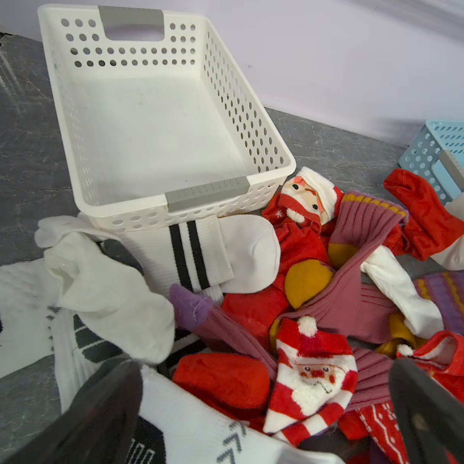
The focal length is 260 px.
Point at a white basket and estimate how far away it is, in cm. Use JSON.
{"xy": [177, 152], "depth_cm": 35.5}
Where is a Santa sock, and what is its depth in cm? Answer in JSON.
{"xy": [316, 369], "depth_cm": 22.9}
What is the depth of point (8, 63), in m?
0.360
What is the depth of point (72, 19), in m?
0.323
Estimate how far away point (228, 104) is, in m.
0.385
